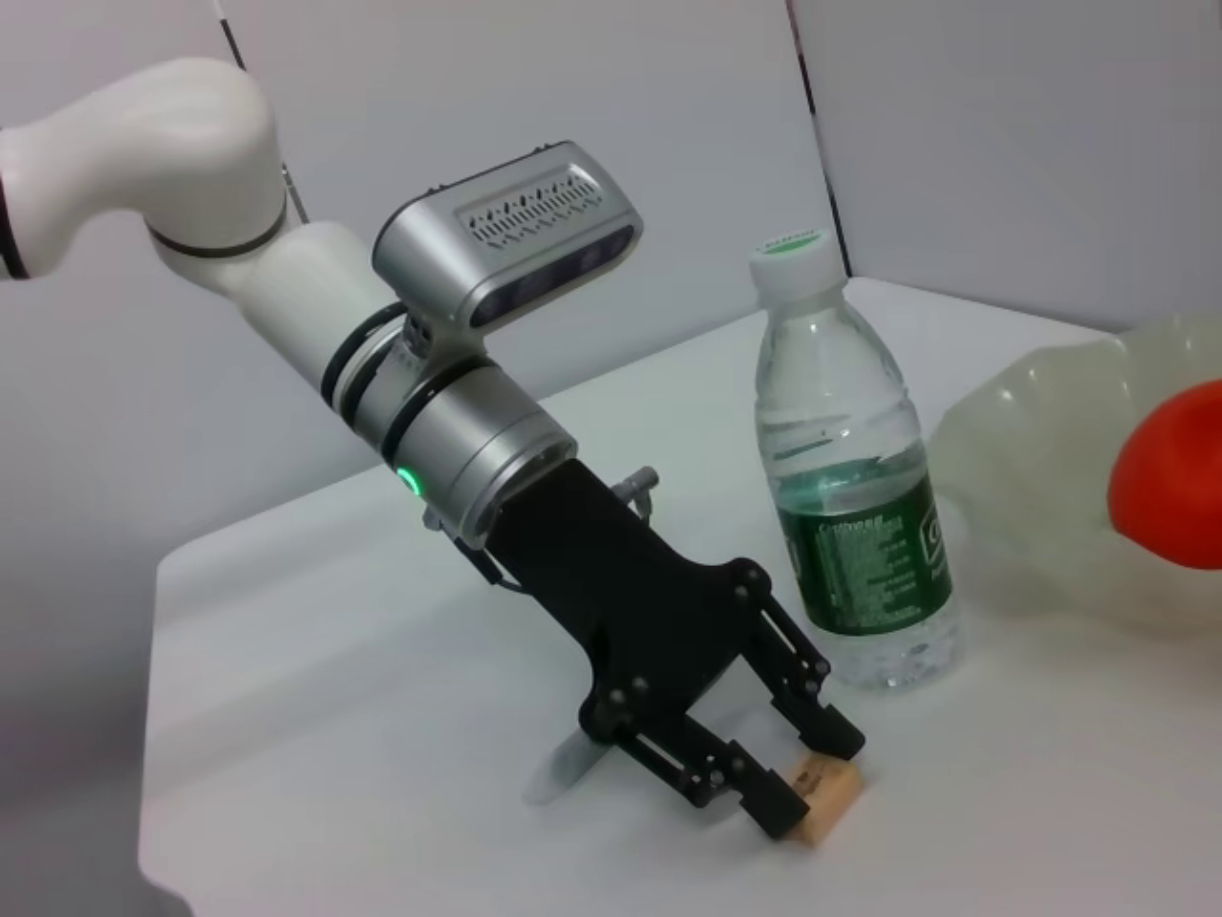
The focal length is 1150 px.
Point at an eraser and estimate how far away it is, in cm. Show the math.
Pixel: (825, 791)
Endpoints: (819, 845), (832, 758)
Span in pixels = sqrt((832 - 819)^2 + (845 - 758)^2) = 88 px
True span: about 3.2 cm
Depth = focal length * true span / span in pixels = 1150 * 3.2 / 88 = 41.8 cm
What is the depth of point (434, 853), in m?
0.449
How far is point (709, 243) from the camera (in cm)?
94.0
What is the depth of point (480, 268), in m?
0.352
